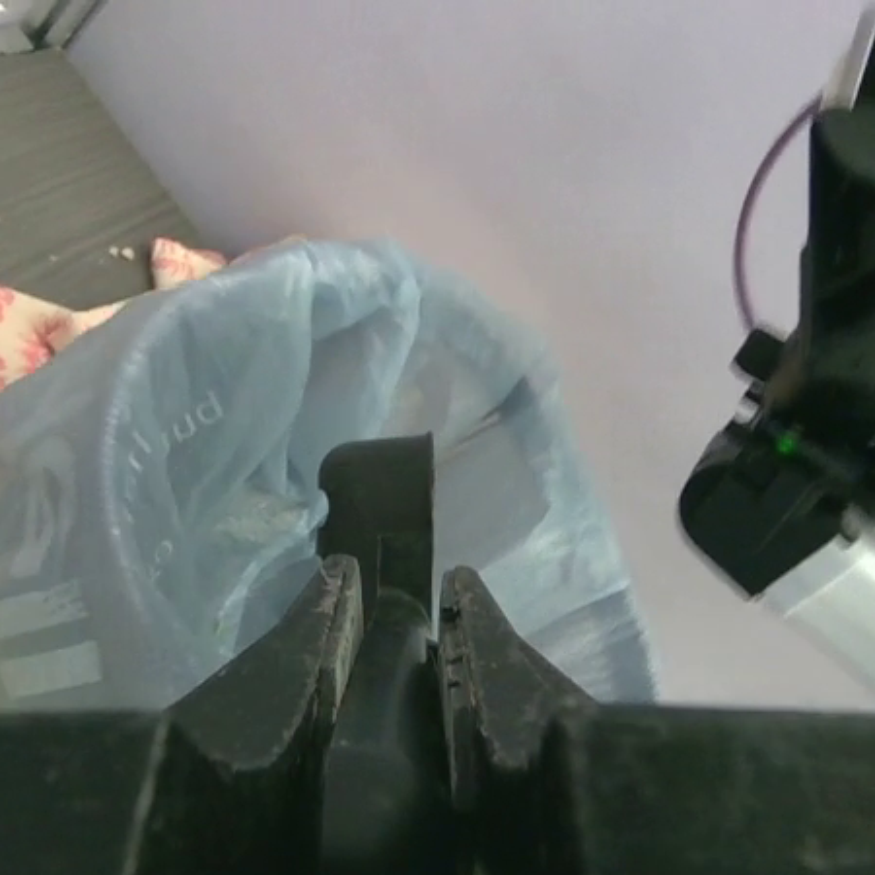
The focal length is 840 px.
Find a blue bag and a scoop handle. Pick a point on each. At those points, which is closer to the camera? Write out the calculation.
Blue bag: at (166, 487), depth ≈ 26.1 cm
Scoop handle: at (382, 510), depth ≈ 18.3 cm
Comparison: 18.3 < 26.1
Closer to the camera: scoop handle
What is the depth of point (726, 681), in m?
0.831
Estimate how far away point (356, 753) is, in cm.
7.9
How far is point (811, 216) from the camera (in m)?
0.292
